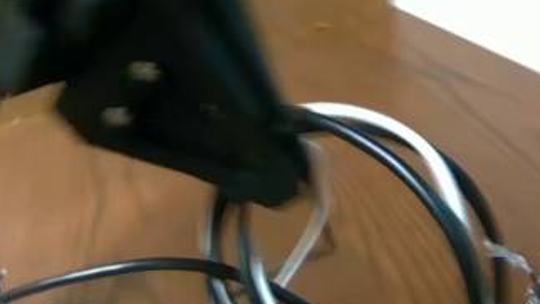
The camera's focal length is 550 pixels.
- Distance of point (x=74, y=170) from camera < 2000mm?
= Yes.
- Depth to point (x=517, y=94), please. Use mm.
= 686
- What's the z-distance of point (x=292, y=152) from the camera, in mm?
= 182
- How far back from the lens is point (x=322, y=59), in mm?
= 892
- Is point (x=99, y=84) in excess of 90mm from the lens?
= Yes.
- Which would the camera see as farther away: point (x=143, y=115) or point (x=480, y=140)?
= point (x=480, y=140)
